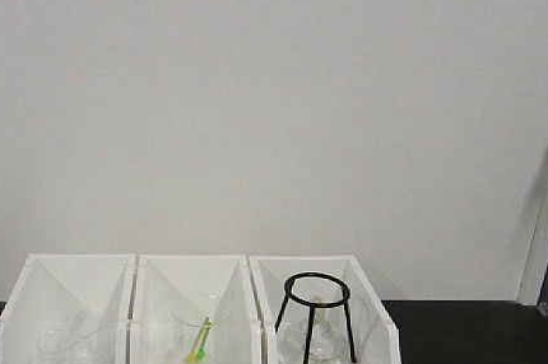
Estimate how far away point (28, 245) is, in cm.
96.0
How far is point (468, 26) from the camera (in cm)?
84.0
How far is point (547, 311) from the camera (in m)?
0.950
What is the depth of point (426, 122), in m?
0.893
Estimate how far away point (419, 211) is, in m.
0.950
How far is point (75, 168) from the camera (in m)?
0.908
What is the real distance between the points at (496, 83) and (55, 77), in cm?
60.7
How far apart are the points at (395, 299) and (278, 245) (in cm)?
21.9
